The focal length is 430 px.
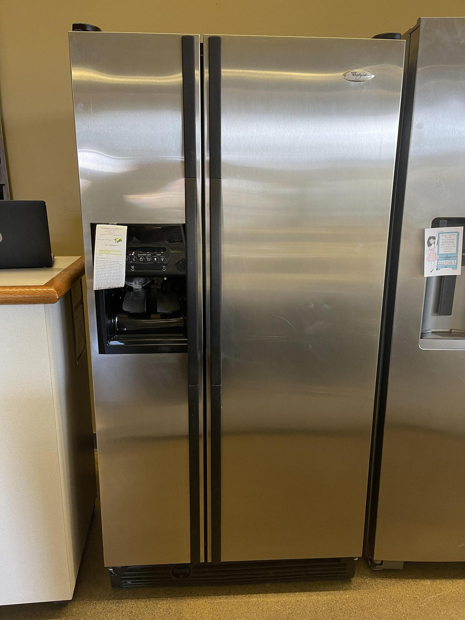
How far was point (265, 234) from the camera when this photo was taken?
1.33m

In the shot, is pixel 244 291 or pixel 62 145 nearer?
pixel 244 291

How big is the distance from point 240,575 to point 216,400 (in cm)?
76

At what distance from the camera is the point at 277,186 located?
4.29 ft

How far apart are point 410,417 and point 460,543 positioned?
0.59 meters

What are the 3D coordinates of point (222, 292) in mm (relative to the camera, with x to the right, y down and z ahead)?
(-31, -55, 1361)

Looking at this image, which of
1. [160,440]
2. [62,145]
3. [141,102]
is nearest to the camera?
[141,102]

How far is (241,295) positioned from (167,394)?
411 millimetres

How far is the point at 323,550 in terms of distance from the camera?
1.63 meters

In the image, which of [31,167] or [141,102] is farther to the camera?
[31,167]

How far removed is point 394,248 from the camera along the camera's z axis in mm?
1420

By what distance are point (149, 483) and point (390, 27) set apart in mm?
2276

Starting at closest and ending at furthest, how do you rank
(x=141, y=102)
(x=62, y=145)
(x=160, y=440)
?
(x=141, y=102), (x=160, y=440), (x=62, y=145)

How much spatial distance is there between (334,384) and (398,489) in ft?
1.65

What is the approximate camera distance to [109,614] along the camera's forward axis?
1.55 m

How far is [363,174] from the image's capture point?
52.1 inches

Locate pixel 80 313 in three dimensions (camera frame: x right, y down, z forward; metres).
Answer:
(-0.60, 0.01, 1.69)

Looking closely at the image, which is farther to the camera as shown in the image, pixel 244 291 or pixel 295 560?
pixel 295 560

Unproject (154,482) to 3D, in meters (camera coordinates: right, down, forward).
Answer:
(-0.27, 0.60, 1.50)

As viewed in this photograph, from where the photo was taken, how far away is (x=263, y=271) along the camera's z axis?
4.46ft

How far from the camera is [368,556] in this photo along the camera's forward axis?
5.74 feet

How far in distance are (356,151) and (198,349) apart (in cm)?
78

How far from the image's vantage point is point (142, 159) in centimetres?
125
